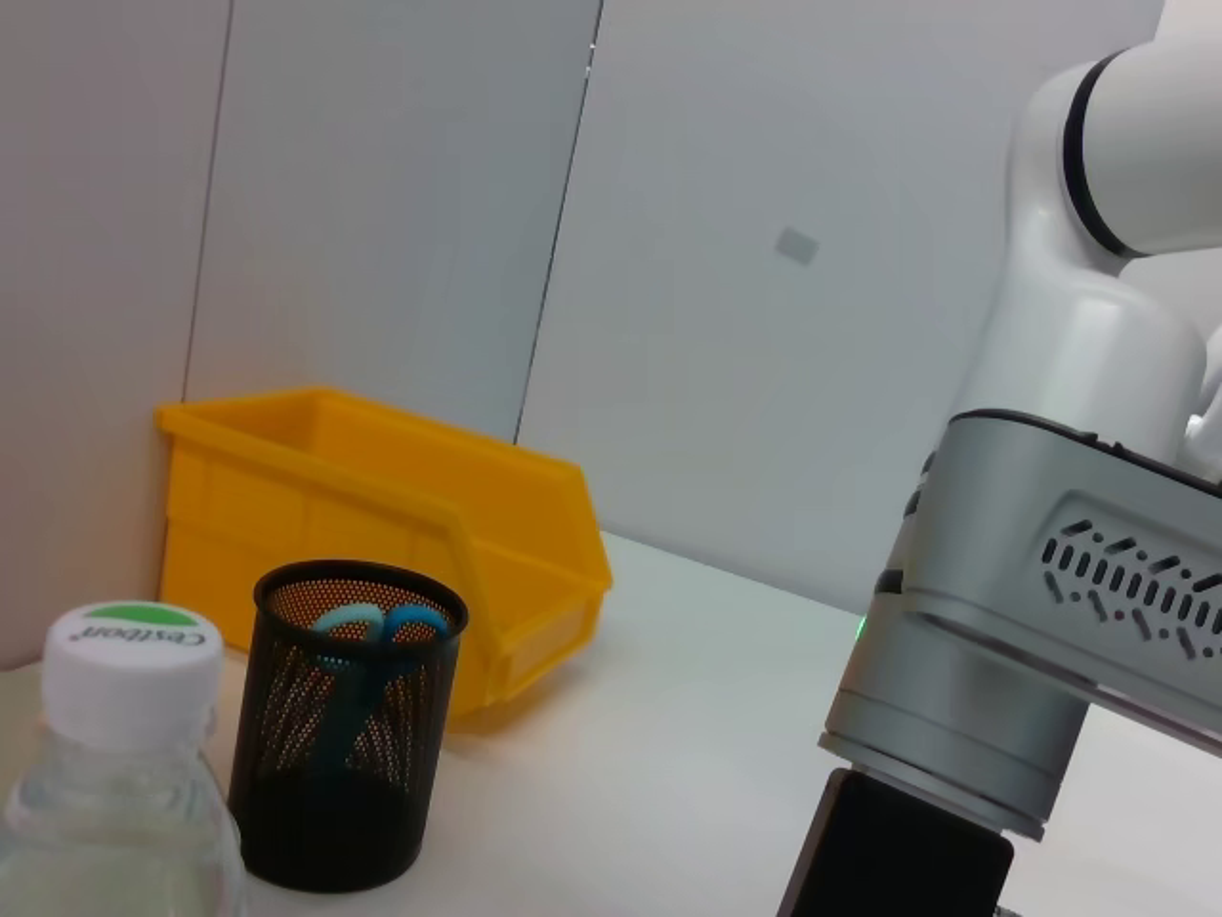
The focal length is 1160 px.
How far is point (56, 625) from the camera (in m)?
0.219
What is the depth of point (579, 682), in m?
0.672
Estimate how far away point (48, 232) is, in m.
0.509
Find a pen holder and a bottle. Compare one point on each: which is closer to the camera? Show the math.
Pen holder: pixel (329, 812), depth ≈ 43.8 cm
Bottle: pixel (117, 830), depth ≈ 22.2 cm
Compare the depths: 22.2 < 43.8
Closer: bottle
